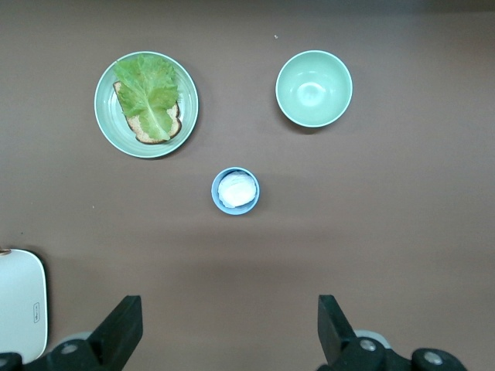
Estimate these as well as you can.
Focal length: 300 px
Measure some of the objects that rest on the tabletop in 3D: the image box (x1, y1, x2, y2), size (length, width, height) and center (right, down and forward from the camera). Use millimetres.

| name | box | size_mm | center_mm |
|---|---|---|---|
| mint green bowl | [275, 50, 353, 128] | [131, 130, 47] | [120, -175, 557] |
| mint green plate | [94, 51, 199, 158] | [197, 197, 24] | [-193, -154, 581] |

